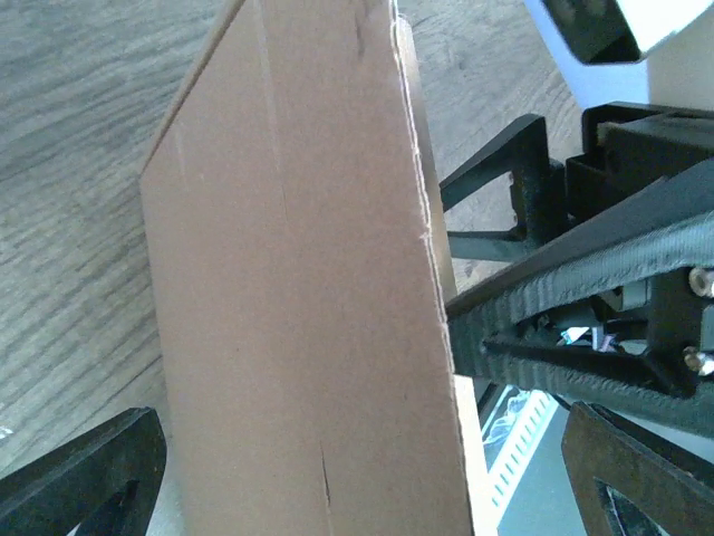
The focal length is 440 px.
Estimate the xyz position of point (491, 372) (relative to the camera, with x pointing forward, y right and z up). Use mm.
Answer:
(115, 34, -26)

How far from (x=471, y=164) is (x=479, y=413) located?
279 millimetres

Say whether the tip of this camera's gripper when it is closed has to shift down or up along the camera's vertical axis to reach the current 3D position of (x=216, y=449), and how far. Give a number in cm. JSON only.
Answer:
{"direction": "down", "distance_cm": 4.4}

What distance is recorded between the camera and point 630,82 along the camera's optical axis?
1.831 feet

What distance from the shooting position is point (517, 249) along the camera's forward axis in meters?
0.201

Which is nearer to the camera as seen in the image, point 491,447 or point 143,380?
point 143,380

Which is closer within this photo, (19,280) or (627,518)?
(627,518)

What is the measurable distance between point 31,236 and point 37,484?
8.82 inches

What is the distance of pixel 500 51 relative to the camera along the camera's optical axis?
482 mm

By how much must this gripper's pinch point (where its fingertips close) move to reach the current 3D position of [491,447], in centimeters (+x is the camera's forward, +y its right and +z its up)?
(29.9, 11.7, -12.4)

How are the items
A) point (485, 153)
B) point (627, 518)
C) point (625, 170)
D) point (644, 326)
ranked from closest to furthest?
point (627, 518), point (625, 170), point (485, 153), point (644, 326)

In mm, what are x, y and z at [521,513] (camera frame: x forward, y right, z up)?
(408, 151, -227)

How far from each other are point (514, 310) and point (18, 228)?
25.6 cm

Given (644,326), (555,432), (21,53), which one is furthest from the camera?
(555,432)

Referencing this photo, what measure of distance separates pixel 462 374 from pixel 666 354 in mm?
51

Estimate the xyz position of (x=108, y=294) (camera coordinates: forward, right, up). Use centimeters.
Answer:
(25.0, -14.6, -1.3)

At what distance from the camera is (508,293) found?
0.341 ft

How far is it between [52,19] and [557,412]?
20.66 inches

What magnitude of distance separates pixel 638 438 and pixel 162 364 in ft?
0.828

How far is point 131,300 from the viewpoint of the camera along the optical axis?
0.839 feet

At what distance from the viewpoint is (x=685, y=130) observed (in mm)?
117

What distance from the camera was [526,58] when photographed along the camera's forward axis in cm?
50.8

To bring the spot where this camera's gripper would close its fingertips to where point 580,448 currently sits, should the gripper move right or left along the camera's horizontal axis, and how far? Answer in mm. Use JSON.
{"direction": "right", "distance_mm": 44}

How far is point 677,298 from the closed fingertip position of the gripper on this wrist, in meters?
0.078

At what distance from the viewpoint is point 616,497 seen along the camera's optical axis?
0.079 m

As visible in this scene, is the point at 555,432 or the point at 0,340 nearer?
the point at 0,340

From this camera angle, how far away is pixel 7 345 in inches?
8.76
